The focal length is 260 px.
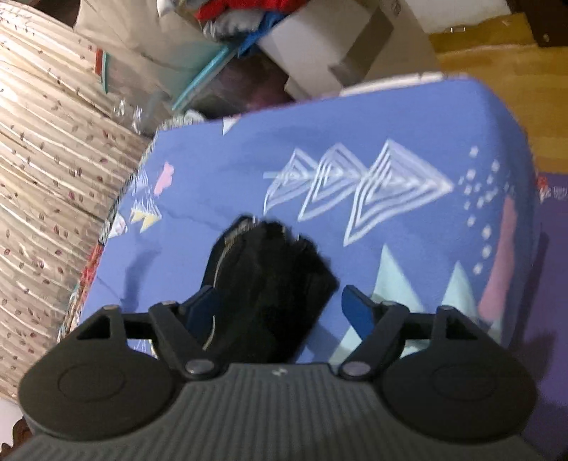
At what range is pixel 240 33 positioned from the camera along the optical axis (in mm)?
370

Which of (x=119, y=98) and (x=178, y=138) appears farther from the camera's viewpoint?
(x=119, y=98)

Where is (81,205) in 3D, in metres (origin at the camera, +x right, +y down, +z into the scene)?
(-1.018, -0.113, 1.076)

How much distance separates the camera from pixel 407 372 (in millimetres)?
51

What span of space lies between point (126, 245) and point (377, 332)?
62.6 cm

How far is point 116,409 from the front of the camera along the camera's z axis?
0.118 feet

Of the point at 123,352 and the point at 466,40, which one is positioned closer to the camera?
the point at 123,352

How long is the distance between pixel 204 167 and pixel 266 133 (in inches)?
5.54

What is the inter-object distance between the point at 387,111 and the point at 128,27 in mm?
510

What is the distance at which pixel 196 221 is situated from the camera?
1.146 ft

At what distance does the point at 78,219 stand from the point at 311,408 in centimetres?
147.2

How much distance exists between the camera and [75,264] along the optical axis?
108.9cm

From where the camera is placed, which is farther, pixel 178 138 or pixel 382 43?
pixel 178 138

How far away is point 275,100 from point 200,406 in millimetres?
575

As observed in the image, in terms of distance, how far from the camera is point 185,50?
1.407 feet

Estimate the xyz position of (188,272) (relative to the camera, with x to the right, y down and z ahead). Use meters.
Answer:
(-0.107, 0.053, 0.295)

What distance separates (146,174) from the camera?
1.957 ft

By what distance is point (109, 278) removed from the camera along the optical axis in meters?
0.540

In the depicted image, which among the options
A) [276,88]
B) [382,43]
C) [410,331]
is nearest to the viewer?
[410,331]

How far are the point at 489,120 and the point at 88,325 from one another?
251mm

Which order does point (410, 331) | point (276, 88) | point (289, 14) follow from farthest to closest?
point (276, 88)
point (289, 14)
point (410, 331)

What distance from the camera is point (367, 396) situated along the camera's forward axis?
0.149 feet

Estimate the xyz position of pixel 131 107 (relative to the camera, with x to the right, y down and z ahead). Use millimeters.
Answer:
(-752, -601, 1083)
